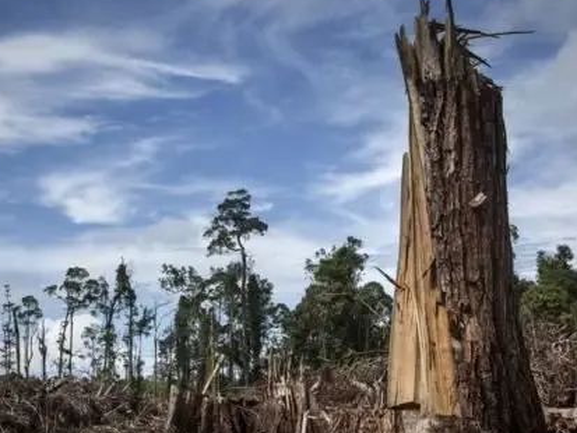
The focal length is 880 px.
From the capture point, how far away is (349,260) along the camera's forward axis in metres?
34.1

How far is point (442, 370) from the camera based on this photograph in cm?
579

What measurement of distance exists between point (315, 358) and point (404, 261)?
23675mm

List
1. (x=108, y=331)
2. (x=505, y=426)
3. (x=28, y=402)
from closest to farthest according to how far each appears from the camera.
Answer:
(x=505, y=426)
(x=28, y=402)
(x=108, y=331)

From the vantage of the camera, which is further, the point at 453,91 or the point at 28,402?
the point at 28,402

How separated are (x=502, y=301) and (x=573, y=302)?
80.2 ft

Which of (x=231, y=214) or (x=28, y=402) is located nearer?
(x=28, y=402)

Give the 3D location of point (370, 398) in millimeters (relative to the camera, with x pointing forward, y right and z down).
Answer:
(8462, 792, 1752)

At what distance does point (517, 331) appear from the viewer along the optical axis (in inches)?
236

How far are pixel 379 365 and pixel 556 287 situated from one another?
19.8 m

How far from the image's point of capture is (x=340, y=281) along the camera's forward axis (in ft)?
108

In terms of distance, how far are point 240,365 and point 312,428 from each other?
28.7 meters

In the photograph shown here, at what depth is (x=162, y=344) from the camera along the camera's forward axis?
40486 mm

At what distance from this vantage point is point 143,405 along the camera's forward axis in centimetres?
1101

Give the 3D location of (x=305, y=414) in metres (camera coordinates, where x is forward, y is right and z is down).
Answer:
(7.18, 0.14, 1.61)

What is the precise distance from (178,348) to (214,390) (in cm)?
2969

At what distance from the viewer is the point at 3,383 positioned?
9.97 metres

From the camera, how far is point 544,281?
3073 cm

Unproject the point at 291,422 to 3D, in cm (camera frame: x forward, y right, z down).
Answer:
(810, 3, 190)

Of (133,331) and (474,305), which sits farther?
(133,331)

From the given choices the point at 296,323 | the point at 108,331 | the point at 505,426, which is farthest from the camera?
the point at 108,331

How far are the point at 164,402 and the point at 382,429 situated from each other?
6.48 metres

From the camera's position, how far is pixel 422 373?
232 inches
